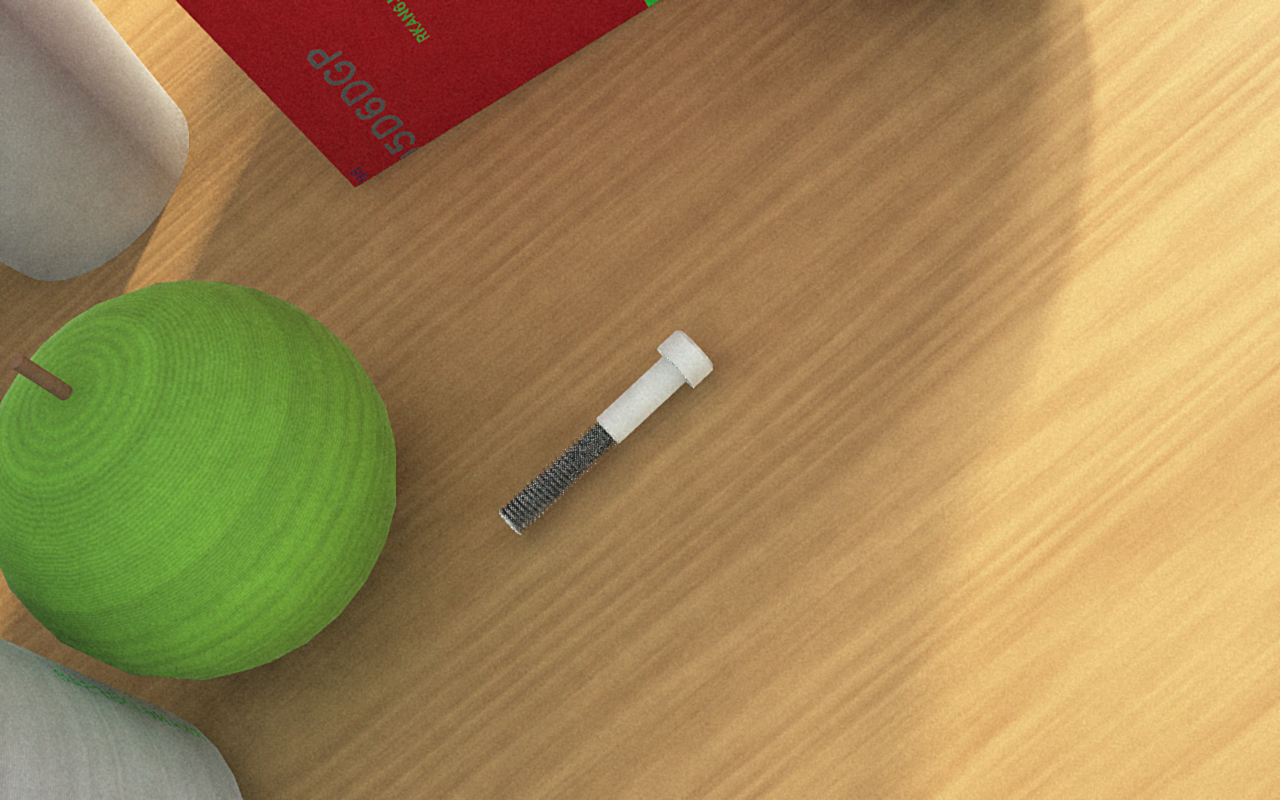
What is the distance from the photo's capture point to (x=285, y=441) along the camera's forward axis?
0.21m

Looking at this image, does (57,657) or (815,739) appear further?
(57,657)

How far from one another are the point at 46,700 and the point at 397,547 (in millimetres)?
68

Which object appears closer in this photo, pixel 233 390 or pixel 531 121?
pixel 233 390

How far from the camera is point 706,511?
232mm

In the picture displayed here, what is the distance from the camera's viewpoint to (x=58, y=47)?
11.64 inches

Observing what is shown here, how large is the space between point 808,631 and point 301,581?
3.10 inches

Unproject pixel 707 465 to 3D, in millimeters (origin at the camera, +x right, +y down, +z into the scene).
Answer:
(11, 11, 236)

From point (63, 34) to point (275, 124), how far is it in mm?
50

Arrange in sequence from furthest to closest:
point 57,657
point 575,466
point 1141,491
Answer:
point 57,657, point 575,466, point 1141,491

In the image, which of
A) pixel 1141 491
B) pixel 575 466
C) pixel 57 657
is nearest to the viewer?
pixel 1141 491

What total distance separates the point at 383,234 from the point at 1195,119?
159mm

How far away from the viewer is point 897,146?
252 mm

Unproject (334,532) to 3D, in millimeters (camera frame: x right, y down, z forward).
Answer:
(-48, 21, 222)

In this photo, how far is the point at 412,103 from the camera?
29.3 cm

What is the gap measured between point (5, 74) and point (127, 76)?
0.04 metres

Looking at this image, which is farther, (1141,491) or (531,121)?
(531,121)

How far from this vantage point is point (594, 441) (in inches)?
9.46

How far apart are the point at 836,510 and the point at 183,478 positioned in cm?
9.9

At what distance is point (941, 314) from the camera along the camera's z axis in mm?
232

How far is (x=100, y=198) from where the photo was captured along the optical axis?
12.44 inches

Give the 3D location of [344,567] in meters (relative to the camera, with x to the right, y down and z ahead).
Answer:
(-0.047, 0.027, 0.226)

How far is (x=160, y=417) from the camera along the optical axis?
0.686 ft
